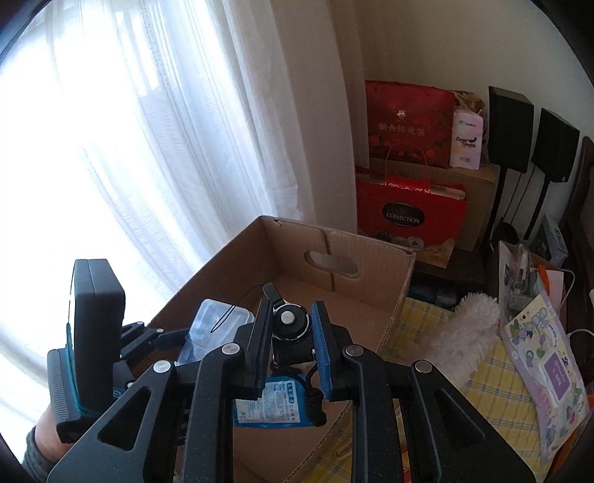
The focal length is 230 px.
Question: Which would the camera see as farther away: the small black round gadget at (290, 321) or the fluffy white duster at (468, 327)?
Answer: The fluffy white duster is more distant.

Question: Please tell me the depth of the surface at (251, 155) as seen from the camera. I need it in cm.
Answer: Roughly 30.0 cm from the viewpoint.

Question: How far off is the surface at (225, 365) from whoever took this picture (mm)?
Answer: The depth is 69 mm.

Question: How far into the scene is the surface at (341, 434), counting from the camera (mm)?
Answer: Roughly 220 mm.

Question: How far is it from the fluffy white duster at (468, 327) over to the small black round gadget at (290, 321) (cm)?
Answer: Straight line: 27.0 cm.

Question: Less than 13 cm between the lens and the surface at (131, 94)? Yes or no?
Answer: No.

